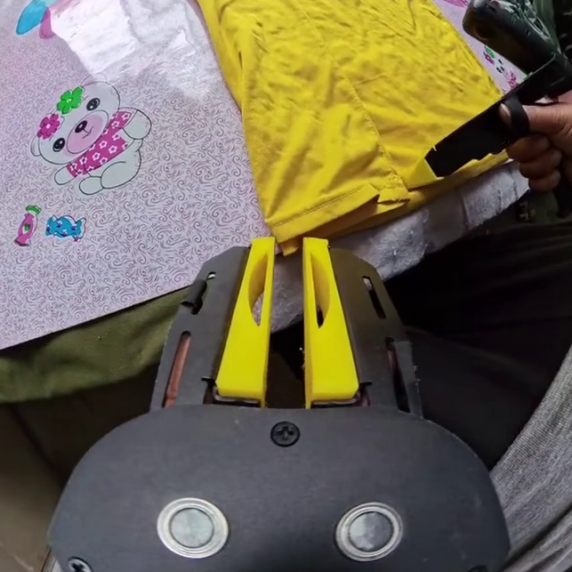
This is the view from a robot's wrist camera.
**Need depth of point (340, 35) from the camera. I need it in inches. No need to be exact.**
Roughly 7 inches from the viewpoint.

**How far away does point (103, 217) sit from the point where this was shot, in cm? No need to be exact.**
Its depth is about 16 centimeters.

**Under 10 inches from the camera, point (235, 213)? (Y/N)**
Y

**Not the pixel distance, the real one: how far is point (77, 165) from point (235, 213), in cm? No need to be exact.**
roughly 15 centimeters

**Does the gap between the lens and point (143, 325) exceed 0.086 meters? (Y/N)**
Y

